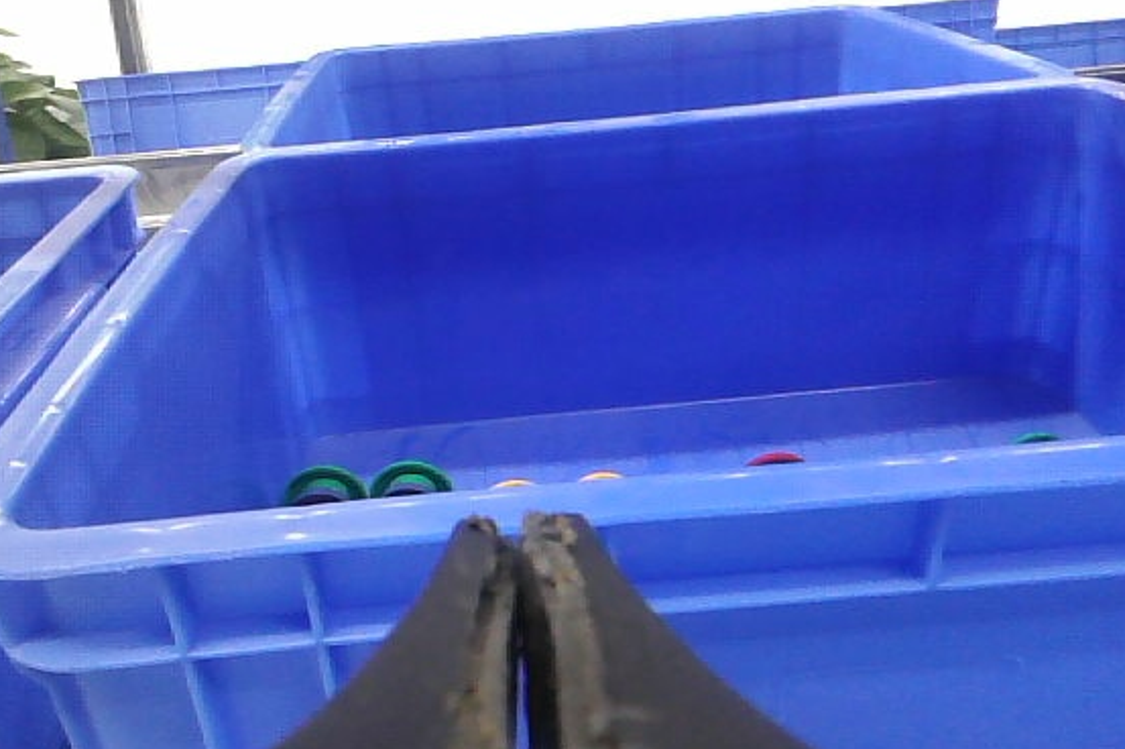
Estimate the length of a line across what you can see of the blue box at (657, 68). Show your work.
Actual size ≈ 43.1 cm
Opposite edges: (274, 102), (975, 41)
Size in the image = √((975 − 274)² + (102 − 41)²) = 704 px
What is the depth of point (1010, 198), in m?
0.50
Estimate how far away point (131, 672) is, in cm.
22.2
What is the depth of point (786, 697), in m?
0.23
